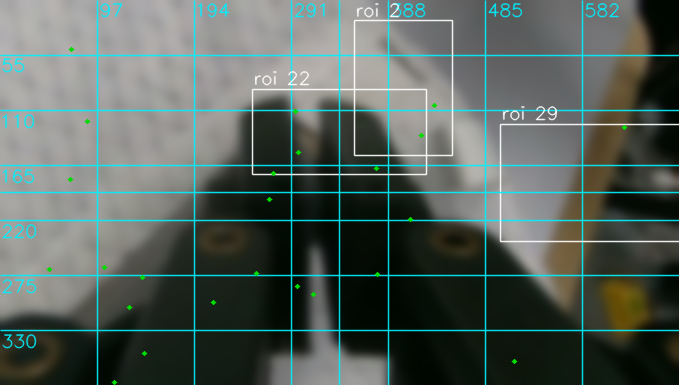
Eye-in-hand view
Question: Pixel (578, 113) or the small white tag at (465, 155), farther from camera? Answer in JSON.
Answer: {"result": "pixel (578, 113)"}

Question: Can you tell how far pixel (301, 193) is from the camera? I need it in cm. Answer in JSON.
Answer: {"result_cm": 8.5}

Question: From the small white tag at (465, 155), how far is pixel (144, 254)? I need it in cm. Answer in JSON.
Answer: {"result_cm": 7.5}

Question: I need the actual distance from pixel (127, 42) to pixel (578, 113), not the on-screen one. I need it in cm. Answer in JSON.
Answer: {"result_cm": 18.0}

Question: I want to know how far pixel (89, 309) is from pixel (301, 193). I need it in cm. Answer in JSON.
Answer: {"result_cm": 4.5}

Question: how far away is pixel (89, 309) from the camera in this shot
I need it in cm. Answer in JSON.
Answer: {"result_cm": 10.0}

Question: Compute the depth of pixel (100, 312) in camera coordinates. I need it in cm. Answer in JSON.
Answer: {"result_cm": 10.1}

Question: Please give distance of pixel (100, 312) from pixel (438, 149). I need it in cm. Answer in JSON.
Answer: {"result_cm": 8.8}

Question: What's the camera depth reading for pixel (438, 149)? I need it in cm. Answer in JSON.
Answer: {"result_cm": 15.0}

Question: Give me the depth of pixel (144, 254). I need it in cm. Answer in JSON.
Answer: {"result_cm": 10.9}

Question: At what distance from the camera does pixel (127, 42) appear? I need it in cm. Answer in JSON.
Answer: {"result_cm": 13.4}

